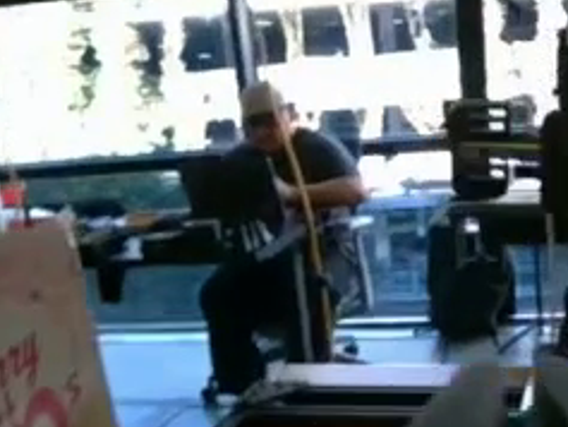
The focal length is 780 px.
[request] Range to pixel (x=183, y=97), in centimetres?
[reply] Around 388.2 cm.
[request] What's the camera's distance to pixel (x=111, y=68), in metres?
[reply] Its depth is about 3.985 m.
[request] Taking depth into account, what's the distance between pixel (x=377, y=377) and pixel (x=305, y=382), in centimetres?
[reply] Somewhere around 8.0 cm.
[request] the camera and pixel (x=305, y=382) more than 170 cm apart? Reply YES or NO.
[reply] NO
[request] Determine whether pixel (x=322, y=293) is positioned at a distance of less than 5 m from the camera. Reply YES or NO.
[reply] YES
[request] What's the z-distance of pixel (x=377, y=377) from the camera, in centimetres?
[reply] Depth: 86.6 cm.
